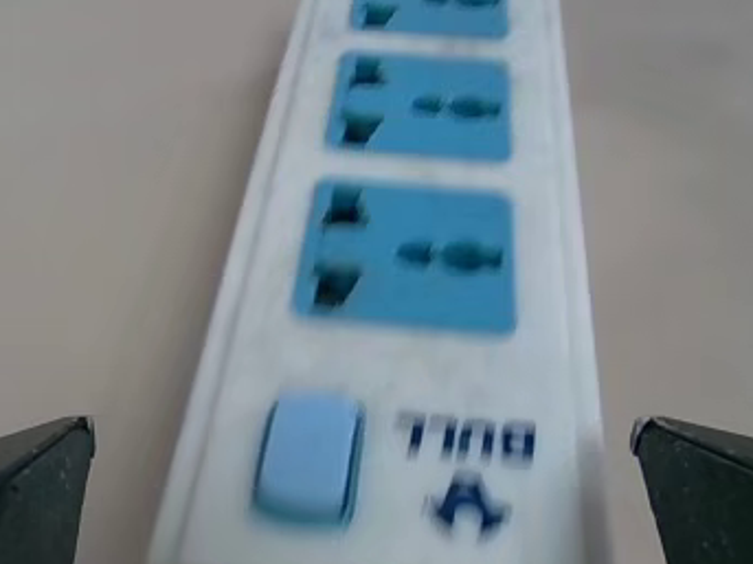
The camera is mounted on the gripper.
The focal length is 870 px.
Before I do anything, I need to know how wide the pale blue switch is.
Answer:
1.2cm.
